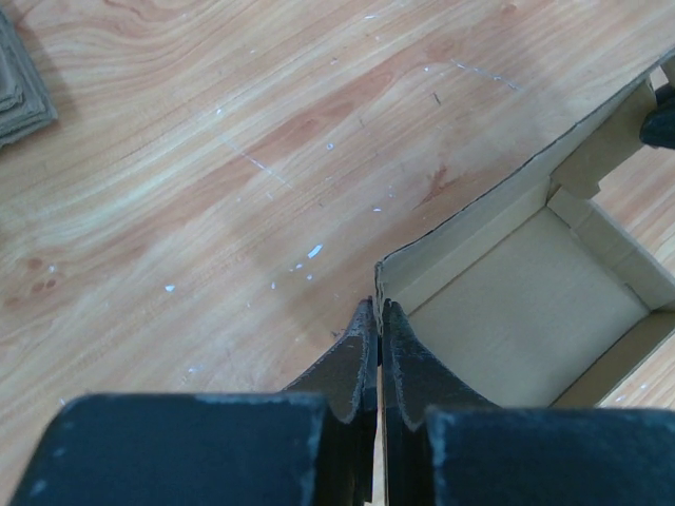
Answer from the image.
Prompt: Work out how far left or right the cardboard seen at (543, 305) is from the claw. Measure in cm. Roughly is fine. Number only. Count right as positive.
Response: +8

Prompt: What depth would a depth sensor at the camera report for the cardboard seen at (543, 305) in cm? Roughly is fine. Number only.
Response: 24

